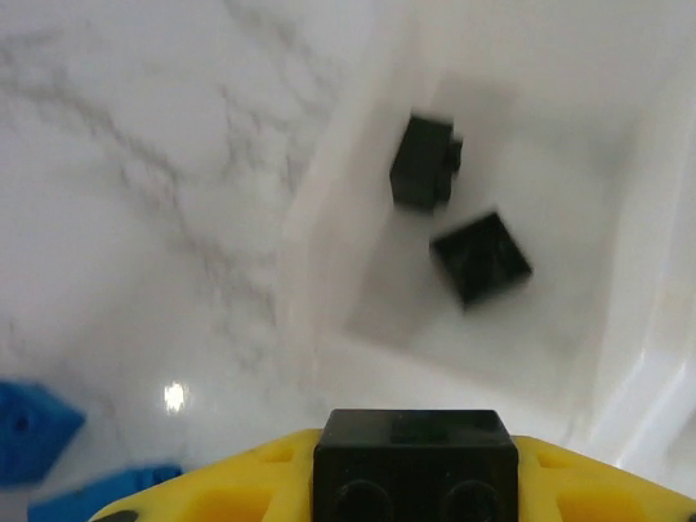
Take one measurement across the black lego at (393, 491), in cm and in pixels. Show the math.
Physical size ≈ 3.0 cm
Opposite edges: (312, 491), (517, 491)
Size in the image = 517 − 312 = 205 px
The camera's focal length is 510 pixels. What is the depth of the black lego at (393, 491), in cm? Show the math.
Distance = focal length × physical size / size in the image = 510 × 3.0 / 205 = 7.5 cm
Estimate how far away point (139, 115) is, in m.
0.264
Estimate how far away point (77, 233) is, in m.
0.245
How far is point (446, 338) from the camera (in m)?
0.221
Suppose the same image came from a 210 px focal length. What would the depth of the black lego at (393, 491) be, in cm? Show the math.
Distance = focal length × physical size / size in the image = 210 × 3.0 / 205 = 3.1 cm
